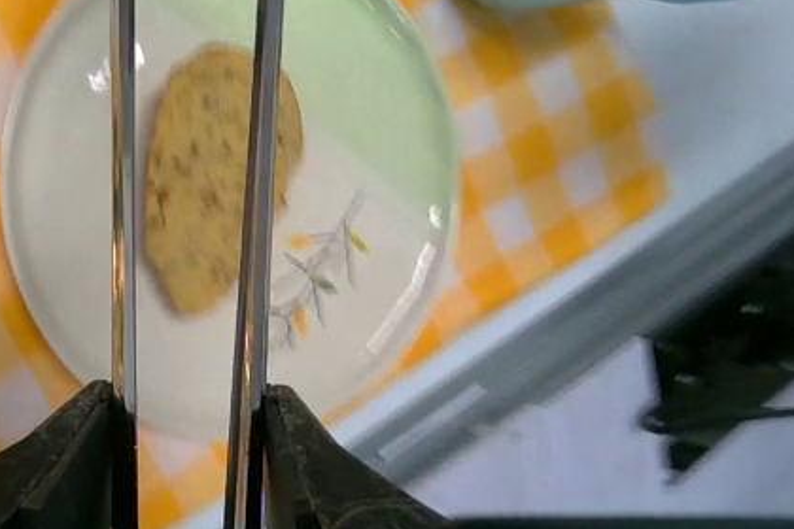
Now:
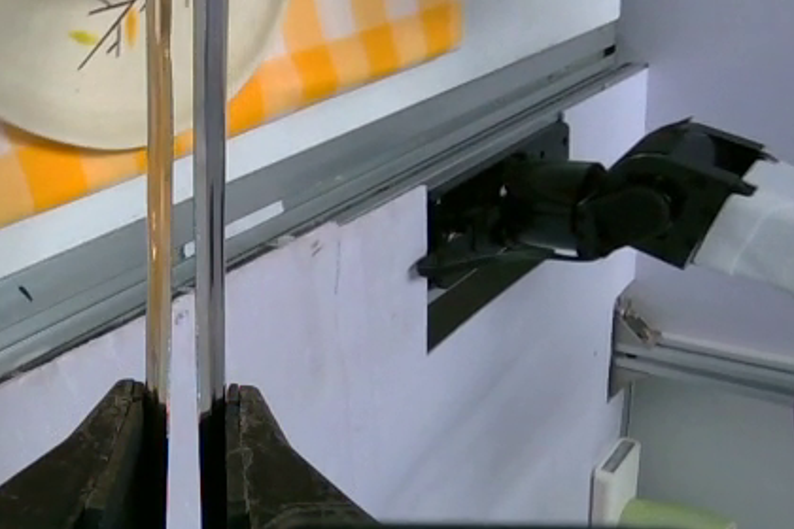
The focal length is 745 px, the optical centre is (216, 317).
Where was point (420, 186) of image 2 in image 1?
[637, 339]
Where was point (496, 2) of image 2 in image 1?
[718, 121]
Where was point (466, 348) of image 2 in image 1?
[718, 476]
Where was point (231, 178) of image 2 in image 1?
[416, 397]
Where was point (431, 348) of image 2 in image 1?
[671, 486]
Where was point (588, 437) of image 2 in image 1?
out of view
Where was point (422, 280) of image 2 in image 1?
[649, 426]
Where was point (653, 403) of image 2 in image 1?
out of view
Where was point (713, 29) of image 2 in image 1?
out of view
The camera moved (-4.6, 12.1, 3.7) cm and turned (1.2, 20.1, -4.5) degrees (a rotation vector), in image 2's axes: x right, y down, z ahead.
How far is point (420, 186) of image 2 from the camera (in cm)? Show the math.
Same point in image 1: (637, 339)
Lens distortion: small
Without the rotation = (637, 339) rotated by (-1.2, -20.1, 4.5) degrees = (336, 371)
Shift in y = 371 − 186 = 185 px
Pixels from centre = 371 − 317 = 54 px
Depth = (focal length × move down − pixels from centre × move ahead) / shift = (745 × 12.1 − 54 × 3.7) / 185 = (9014.5 − 199.8) / 185 = 8814.7 / 185 = 47.6 cm
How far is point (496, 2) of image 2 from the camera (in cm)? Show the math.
Same point in image 1: (718, 121)
Lens distortion: too large to triangulate
Depth ≈ 49.7 cm
